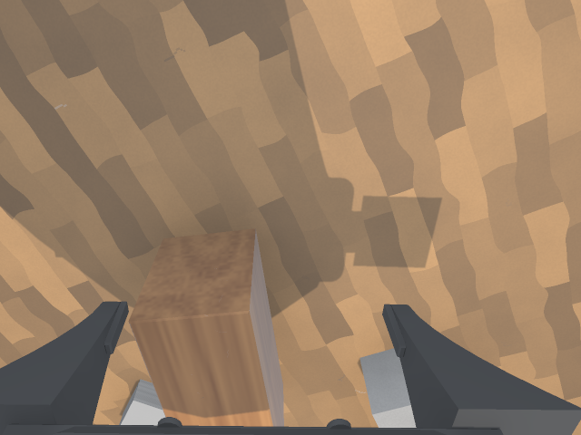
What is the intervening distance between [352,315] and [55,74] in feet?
0.530

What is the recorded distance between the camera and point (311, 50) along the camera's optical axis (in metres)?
0.150

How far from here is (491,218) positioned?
0.186 m

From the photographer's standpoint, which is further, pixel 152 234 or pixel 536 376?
pixel 536 376

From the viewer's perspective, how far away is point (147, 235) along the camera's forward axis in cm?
18.4

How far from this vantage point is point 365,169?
17.3 cm

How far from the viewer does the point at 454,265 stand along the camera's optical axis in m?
0.197

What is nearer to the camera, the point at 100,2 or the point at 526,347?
the point at 100,2

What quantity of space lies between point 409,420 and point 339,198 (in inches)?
4.13

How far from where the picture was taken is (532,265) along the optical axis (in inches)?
7.78

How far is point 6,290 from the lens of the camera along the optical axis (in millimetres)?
197

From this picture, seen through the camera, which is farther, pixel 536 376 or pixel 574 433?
pixel 574 433

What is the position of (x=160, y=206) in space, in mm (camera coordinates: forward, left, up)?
(178, 54, 5)

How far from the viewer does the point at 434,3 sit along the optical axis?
145mm

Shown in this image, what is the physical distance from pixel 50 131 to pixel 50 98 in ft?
0.043

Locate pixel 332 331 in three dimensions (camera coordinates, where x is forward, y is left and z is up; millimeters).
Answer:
(214, -20, -56)

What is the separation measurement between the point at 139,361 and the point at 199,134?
0.130 metres
